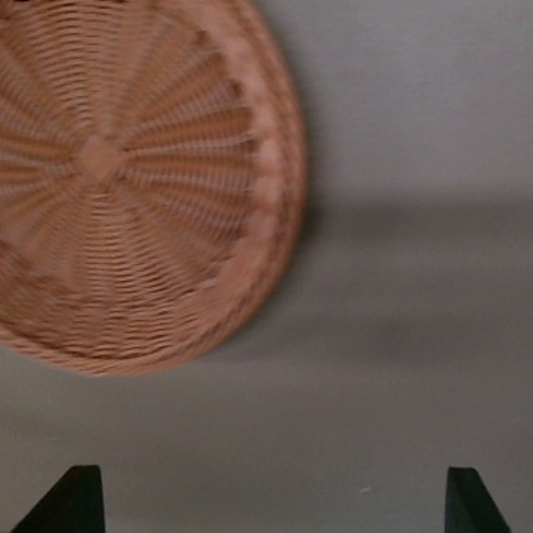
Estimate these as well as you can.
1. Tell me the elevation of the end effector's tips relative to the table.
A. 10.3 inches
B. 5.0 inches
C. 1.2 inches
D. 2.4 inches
A.
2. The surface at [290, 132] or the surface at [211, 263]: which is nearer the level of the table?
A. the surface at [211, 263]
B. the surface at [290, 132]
A.
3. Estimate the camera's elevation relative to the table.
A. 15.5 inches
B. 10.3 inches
A.
